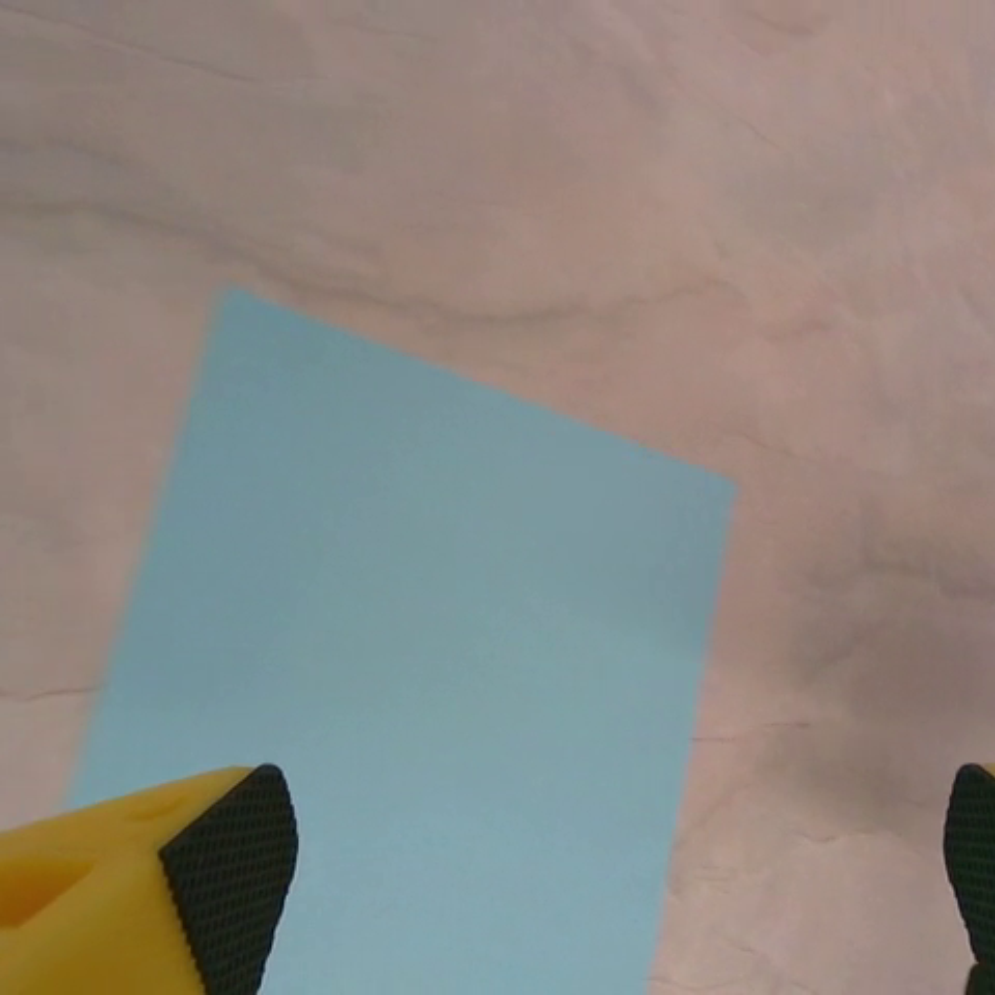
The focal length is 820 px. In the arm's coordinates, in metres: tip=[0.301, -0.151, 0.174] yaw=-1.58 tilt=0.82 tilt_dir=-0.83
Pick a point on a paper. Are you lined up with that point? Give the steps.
Paper: pixel (405, 685)
Where the gripper would land if lowered vertically: (246, 665)
Error right in the image: about 0.045 m
Error up in the image: about -0.010 m
Image right, in the arm's axes = (cos(yaw), sin(yaw)) = (cos(-1.58), sin(-1.58)) = (-0.009, -1.000)
Image up, in the arm's axes = (-sin(yaw), cos(yaw)) = (1.000, -0.009)
Move = error right * image right + error up * image up = 0.045 * (-0.009, -1.000) + (-0.010) * (1.000, -0.009) = (-0.010, -0.045) m
Target = tip + move = (0.301, -0.151) + (-0.010, -0.045) = (0.291, -0.196) m
Length of the move = sqrt((-0.010)^2 + (-0.045)^2) = 0.046 m
Lined up (within 0.02 m)? 0.046 >= 0.02, so no
